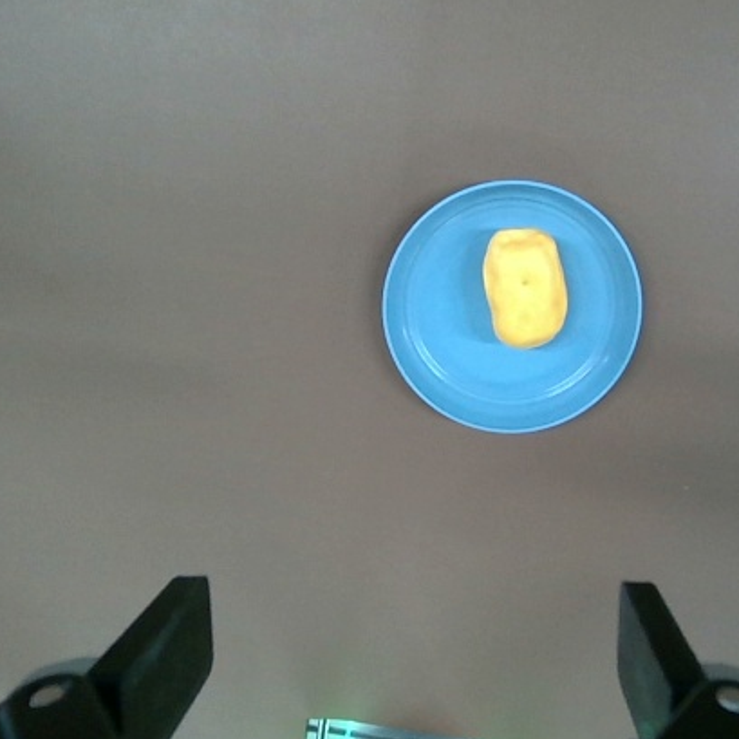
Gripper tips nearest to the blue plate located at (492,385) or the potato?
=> The potato
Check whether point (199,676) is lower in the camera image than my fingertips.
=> Yes
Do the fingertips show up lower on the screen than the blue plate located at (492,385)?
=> Yes
